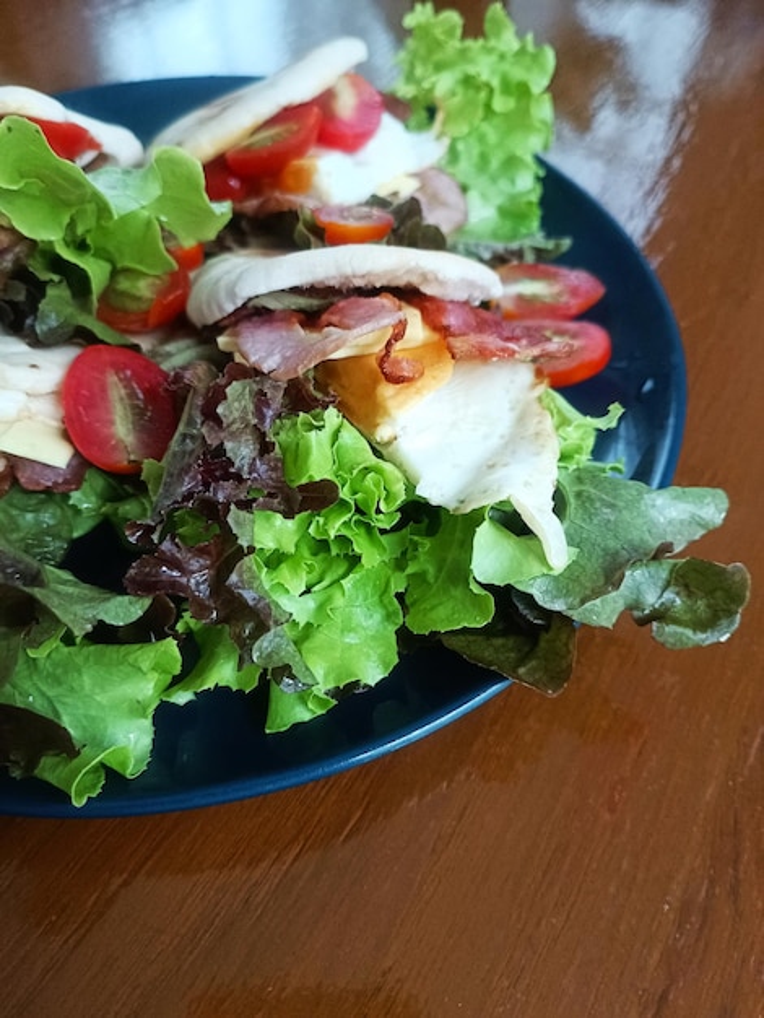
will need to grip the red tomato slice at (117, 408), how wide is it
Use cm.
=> 3.1
